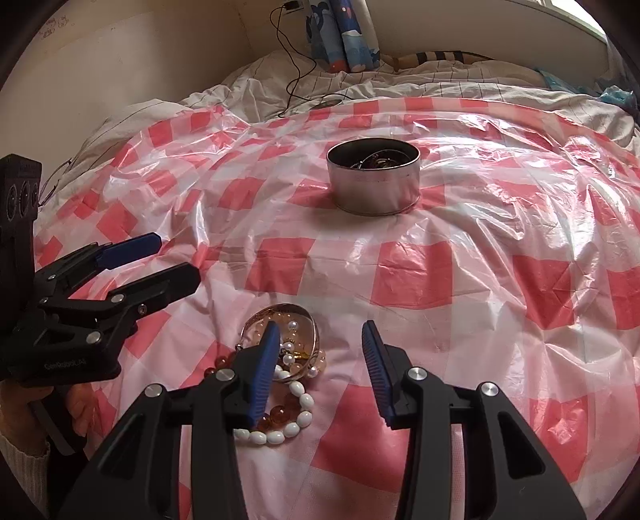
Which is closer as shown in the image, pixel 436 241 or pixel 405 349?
pixel 405 349

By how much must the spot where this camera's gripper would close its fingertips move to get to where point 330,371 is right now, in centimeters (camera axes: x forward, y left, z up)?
(1.0, -0.4, -2.5)

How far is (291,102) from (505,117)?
0.628m

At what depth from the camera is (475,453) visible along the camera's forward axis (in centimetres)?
4.8

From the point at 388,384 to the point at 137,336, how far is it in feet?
0.734

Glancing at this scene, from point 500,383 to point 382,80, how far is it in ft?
2.819

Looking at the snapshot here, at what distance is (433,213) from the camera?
19.8 cm

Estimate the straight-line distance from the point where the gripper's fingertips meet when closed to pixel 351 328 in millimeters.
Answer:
30

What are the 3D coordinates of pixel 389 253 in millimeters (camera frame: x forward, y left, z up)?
(180, -51, 12)

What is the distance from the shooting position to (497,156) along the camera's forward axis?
0.244 metres

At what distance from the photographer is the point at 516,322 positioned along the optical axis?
0.112 meters

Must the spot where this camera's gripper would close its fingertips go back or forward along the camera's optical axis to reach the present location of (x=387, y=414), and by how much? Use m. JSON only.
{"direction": "back", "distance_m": 0.062}

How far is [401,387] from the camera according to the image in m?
0.074

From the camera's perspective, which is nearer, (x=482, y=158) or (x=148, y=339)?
(x=148, y=339)

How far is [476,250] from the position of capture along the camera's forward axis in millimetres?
155

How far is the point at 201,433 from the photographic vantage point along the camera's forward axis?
0.050 metres

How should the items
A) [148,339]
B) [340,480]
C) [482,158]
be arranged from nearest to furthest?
[340,480], [148,339], [482,158]

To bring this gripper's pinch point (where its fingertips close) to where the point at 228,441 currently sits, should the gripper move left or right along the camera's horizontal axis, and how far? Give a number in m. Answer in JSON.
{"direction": "left", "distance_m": 0.026}

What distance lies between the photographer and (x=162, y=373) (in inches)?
5.96

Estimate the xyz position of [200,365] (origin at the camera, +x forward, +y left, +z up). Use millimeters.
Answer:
(161, 92, -74)

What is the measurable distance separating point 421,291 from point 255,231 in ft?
0.561

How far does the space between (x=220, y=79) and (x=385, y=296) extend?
1.109m

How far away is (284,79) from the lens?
2.106 feet

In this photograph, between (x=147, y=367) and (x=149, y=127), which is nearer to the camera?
(x=147, y=367)

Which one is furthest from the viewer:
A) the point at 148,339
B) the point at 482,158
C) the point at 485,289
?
the point at 482,158

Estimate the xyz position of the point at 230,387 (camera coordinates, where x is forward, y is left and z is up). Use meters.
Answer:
(0.072, 0.031, -0.040)

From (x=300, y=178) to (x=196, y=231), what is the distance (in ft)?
0.489
